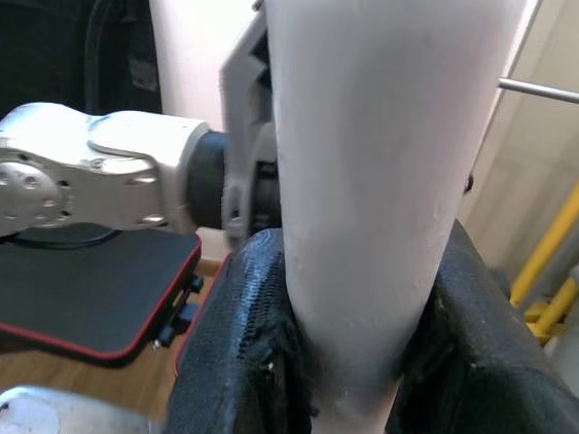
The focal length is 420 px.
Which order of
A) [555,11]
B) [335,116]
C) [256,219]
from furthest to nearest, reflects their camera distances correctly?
[555,11] → [256,219] → [335,116]

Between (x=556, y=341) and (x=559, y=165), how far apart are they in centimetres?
38.4

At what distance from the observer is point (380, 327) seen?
0.203 feet

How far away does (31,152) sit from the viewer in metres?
0.21

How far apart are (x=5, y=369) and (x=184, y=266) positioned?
1.206 ft

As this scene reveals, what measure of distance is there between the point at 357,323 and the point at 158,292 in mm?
777

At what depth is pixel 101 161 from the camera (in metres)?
0.21

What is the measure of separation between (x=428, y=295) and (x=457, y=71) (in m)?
0.03

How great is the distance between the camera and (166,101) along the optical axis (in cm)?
88.1

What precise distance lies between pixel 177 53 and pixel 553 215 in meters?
0.90

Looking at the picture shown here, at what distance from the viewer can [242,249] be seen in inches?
3.03

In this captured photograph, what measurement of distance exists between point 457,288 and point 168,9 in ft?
2.88

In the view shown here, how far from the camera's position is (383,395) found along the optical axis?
0.249ft

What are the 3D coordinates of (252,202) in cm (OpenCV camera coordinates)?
(-1.5, -0.6, 16.7)

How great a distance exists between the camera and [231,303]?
6.5cm

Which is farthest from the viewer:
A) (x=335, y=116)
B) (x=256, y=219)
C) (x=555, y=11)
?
(x=555, y=11)

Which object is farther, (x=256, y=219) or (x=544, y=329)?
(x=544, y=329)

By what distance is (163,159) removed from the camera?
205 mm

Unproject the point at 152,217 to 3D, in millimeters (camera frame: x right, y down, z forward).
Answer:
(-73, 0, 224)

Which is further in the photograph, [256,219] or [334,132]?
[256,219]

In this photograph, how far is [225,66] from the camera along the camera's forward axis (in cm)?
14.2

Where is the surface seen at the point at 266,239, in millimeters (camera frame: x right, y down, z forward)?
(-4, 4, 77)

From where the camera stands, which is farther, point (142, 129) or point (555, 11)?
point (555, 11)
